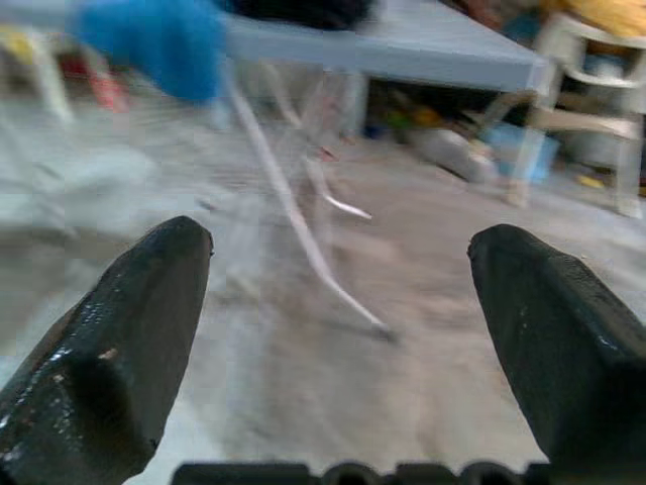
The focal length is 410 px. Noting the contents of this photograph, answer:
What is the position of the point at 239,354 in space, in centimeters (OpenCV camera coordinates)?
(-20.6, 28.1, 100.5)

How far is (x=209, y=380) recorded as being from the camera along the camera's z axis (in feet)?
3.10

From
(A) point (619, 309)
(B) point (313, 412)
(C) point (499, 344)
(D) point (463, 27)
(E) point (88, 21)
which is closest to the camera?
(A) point (619, 309)

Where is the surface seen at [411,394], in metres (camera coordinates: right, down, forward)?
(0.205, 0.364, 0.963)

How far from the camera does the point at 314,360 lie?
1010mm

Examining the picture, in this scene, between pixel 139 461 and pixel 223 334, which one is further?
pixel 223 334

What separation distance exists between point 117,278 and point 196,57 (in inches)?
21.63

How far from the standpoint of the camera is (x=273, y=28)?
547mm

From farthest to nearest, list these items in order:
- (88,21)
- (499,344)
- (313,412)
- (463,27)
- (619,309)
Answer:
(313,412) > (463,27) > (88,21) > (499,344) > (619,309)

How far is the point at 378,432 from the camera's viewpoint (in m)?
0.88

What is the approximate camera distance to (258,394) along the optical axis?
929mm

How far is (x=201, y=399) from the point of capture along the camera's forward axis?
0.91m

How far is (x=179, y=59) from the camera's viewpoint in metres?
0.54

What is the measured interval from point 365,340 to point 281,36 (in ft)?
2.53

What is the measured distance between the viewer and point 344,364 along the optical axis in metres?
1.01

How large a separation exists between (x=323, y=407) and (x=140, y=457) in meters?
0.91

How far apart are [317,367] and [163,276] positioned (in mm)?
973

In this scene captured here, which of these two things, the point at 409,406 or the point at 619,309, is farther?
the point at 409,406

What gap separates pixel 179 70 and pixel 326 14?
21.2 cm

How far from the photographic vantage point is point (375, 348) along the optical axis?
1059mm

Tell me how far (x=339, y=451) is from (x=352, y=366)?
8.11 inches

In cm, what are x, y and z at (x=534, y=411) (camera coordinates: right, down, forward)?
(3.9, 3.2, 7.6)
